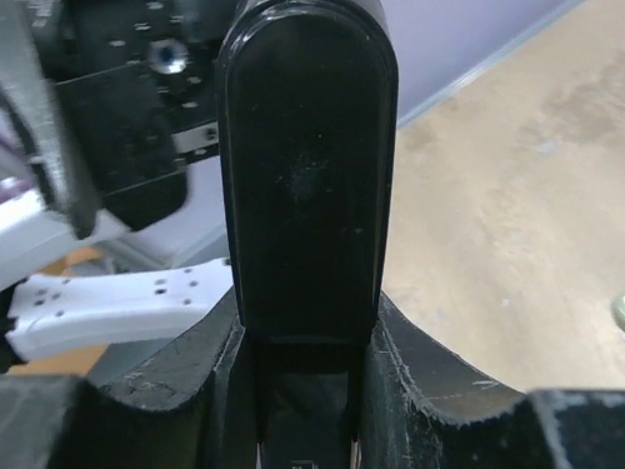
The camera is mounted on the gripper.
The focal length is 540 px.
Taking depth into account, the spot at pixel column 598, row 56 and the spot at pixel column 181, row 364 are 62cm apart.
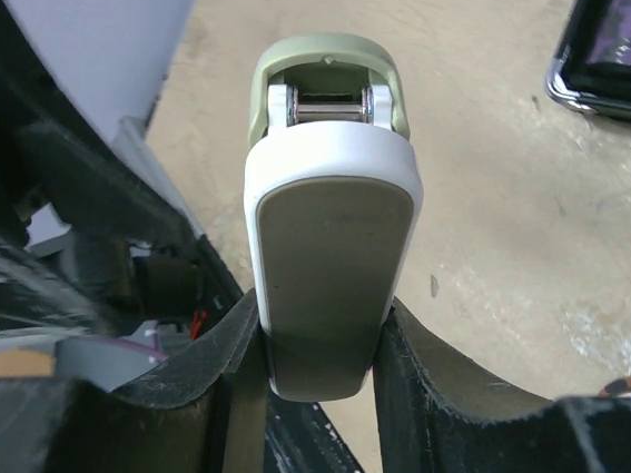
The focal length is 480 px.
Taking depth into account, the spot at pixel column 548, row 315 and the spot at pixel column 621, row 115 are 11cm apart.
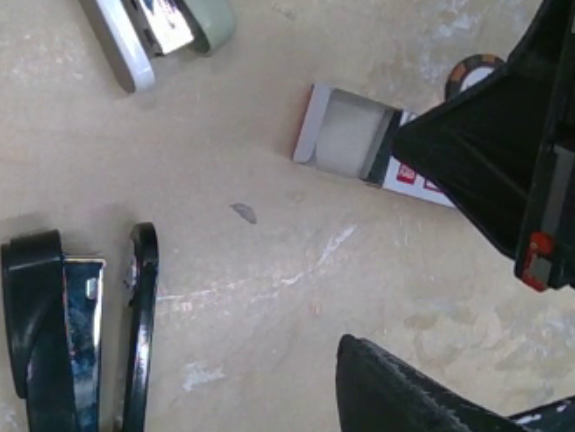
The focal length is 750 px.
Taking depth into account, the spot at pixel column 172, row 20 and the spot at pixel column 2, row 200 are 10cm apart.
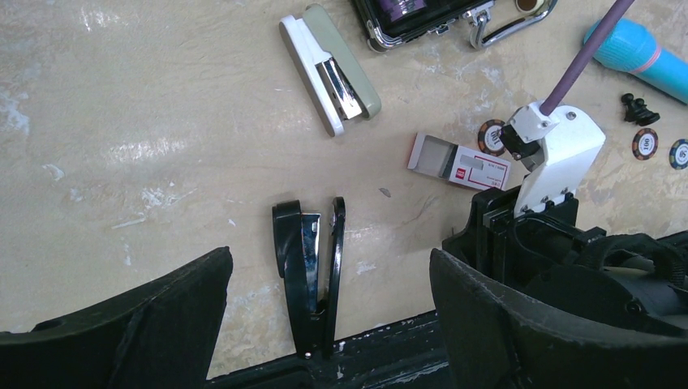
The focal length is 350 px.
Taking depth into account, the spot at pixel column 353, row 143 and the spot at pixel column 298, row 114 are 6cm apart.
